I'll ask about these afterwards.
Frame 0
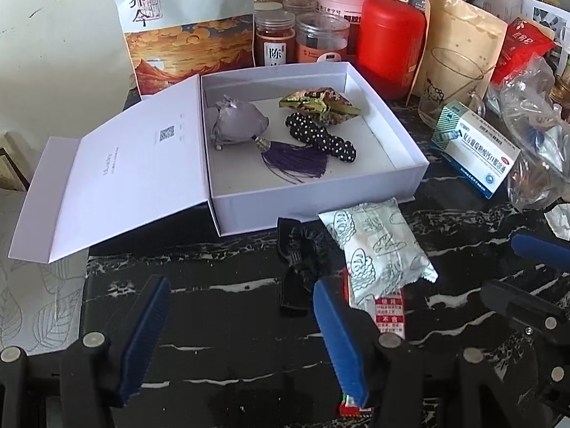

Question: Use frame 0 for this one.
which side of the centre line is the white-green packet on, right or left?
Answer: Right

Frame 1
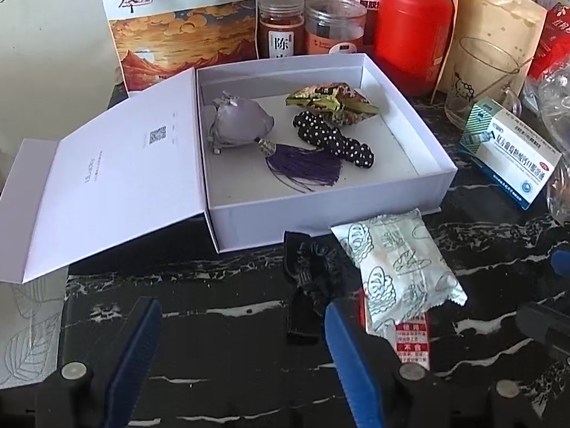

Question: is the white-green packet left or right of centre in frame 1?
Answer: Right

